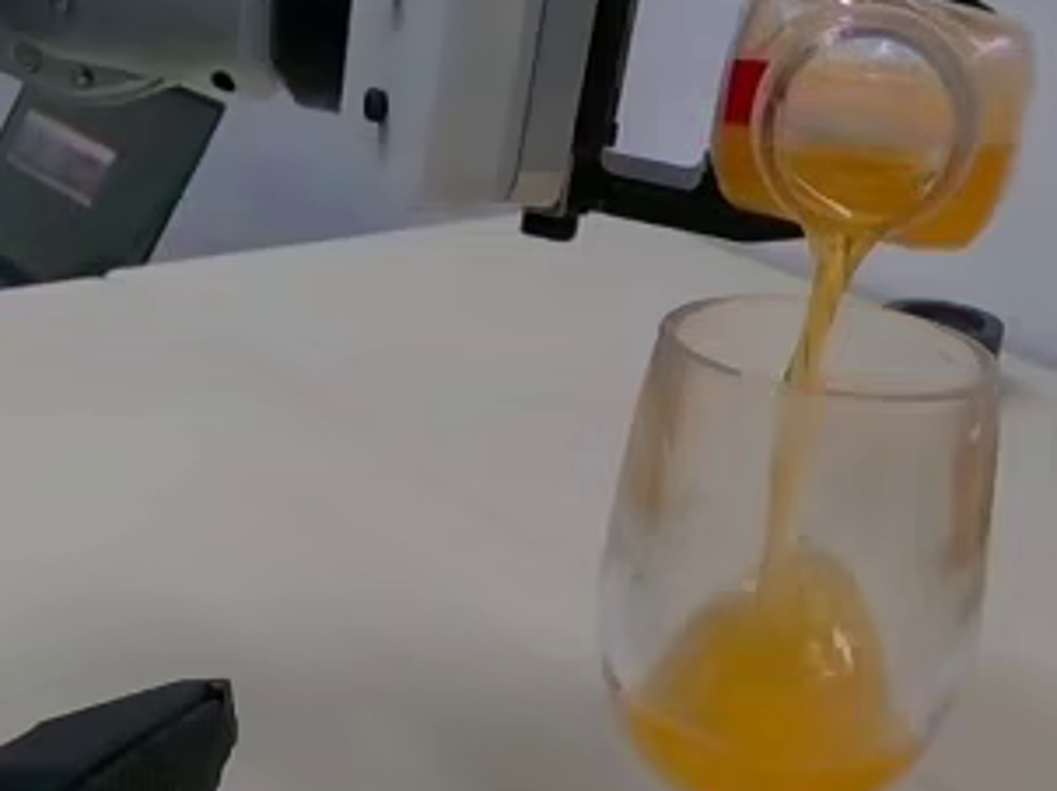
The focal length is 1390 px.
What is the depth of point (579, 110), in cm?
26.2
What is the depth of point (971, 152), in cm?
22.9
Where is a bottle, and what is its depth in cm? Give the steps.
Location: (873, 103)
Edges: (726, 84), (1021, 143)
Size in the image = sqrt((1021 - 726)**2 + (143 - 84)**2) = 301 px
Actual size ~ 5.1 cm
Depth = focal length * actual size / size in the image = 1390 * 5.1 / 301 = 23.6 cm
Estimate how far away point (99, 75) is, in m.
0.284
